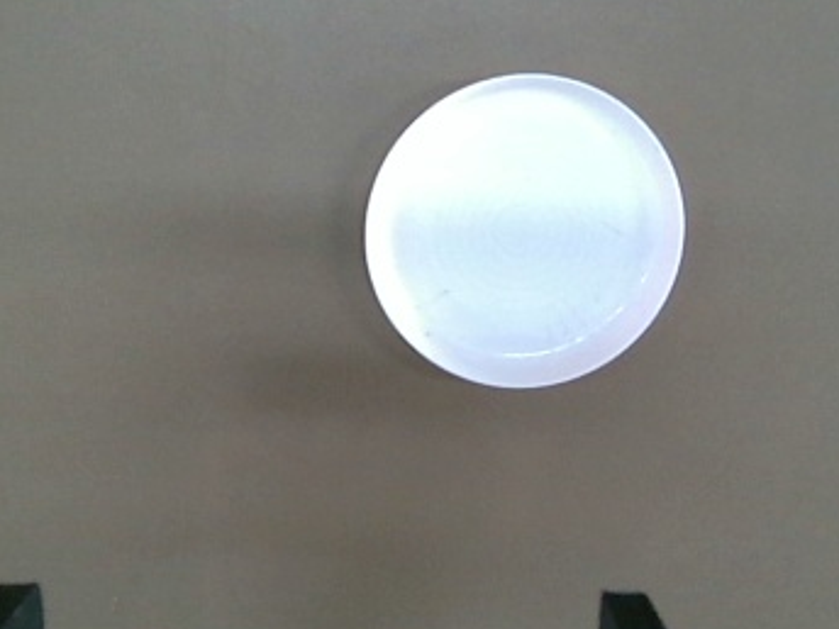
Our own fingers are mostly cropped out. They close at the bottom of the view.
Operator: How far off is the plate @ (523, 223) from the fingertips in each gripper direction? Measure in centimetres. No need to be exact. Answer in a sentence.
Robot: Go 9 centimeters right, 4 centimeters up and 40 centimeters forward.
